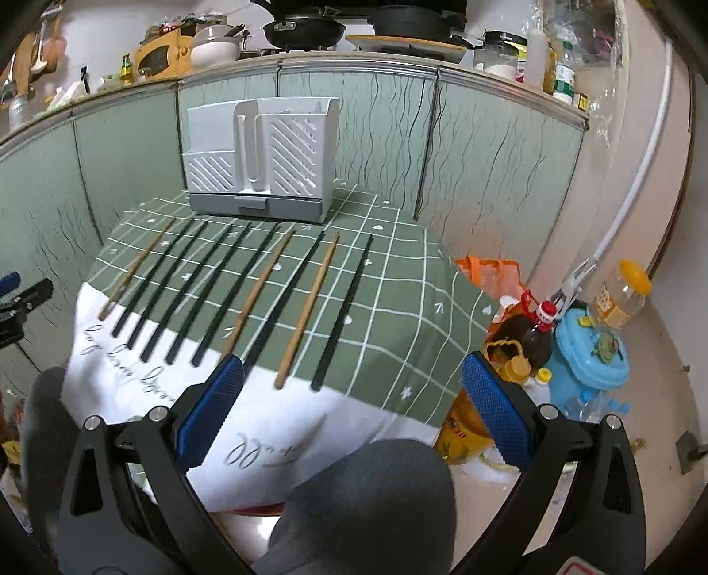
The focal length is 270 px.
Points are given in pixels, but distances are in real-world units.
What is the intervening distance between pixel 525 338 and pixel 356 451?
0.477 m

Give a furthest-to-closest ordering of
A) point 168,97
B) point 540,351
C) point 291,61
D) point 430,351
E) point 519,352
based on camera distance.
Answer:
1. point 168,97
2. point 291,61
3. point 540,351
4. point 519,352
5. point 430,351

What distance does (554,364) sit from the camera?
53.1 cm

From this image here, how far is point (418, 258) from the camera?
13.41 inches

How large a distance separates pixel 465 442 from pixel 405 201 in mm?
643

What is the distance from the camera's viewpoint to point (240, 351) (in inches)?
8.65

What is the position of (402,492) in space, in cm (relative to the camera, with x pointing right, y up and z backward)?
(3.8, -15.8, -15.7)

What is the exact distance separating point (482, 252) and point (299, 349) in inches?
28.47

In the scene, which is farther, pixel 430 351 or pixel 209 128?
pixel 209 128

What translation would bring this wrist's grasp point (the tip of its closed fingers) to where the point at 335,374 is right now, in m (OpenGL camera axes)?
(-0.014, -0.038, -0.083)

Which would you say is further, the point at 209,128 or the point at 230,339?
the point at 209,128

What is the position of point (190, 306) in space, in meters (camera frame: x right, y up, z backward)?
(-0.169, -0.025, -0.250)

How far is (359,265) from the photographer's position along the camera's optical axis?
326 mm

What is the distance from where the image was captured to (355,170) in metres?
0.743

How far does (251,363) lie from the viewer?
210 mm

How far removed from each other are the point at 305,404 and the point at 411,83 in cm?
72.7

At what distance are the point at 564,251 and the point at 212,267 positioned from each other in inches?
32.42

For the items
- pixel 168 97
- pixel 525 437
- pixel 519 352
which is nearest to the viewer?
pixel 525 437

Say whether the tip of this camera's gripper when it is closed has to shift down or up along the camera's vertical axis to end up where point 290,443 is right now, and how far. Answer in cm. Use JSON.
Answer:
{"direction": "down", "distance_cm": 8.4}

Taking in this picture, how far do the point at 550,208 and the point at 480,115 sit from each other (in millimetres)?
338

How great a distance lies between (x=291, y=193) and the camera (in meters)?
0.372

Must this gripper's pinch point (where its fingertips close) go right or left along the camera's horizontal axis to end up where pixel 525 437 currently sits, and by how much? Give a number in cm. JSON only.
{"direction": "right", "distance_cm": 5.0}

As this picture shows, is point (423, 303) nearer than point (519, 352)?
Yes

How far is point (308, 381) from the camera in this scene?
0.204 meters

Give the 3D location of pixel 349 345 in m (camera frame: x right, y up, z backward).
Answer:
(-0.001, -0.055, -0.235)

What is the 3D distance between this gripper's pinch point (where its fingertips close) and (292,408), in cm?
9.3

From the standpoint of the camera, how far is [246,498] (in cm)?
16.0
